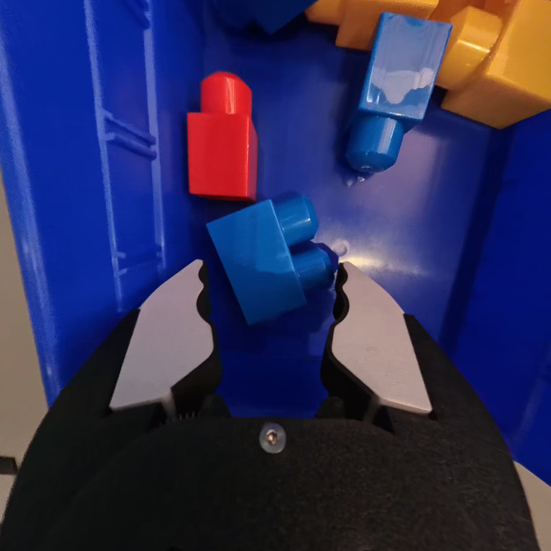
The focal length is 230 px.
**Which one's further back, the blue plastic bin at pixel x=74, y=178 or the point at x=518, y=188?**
the point at x=518, y=188

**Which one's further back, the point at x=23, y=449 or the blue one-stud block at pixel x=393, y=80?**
the point at x=23, y=449

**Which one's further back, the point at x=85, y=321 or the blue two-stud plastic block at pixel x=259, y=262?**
the blue two-stud plastic block at pixel x=259, y=262

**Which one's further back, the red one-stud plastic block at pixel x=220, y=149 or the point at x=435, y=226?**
the point at x=435, y=226

